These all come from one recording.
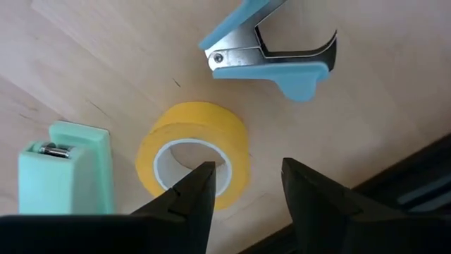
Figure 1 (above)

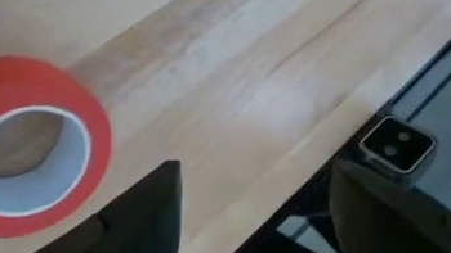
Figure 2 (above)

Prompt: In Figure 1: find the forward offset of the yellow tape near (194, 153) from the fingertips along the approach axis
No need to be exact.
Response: 0.04 m

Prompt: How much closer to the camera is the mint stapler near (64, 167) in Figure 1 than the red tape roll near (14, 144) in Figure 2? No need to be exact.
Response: 0.04 m

